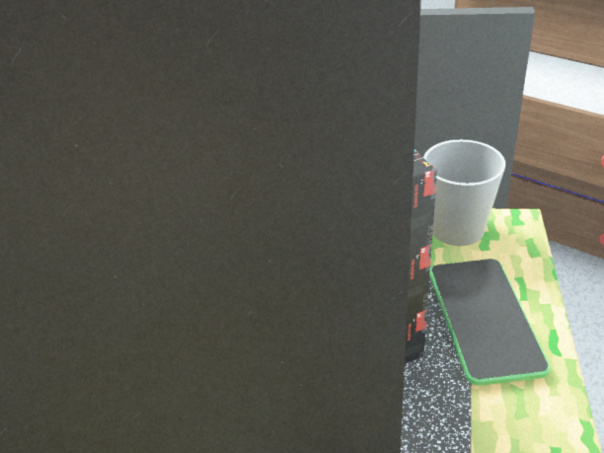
Give me the difference in range between the phone near (488,323) and the spot at pixel (9,65), the first being farther. (Unit: centimetres) Approx. 46.8 cm.
Give the depth of the spot at pixel (227,337) relative to the camera. (Unit: centimetres) Approx. 33.3 cm.
How far does the cup near (464,200) lie from the point of view of this shot, in centimetres? Approx. 76.6 cm.
Find the depth of the spot at pixel (480,276). (Unit: centimetres) Approx. 76.2 cm.
Can you tell how far the spot at pixel (474,380) is from the camera, in centimetres? Approx. 66.0 cm.
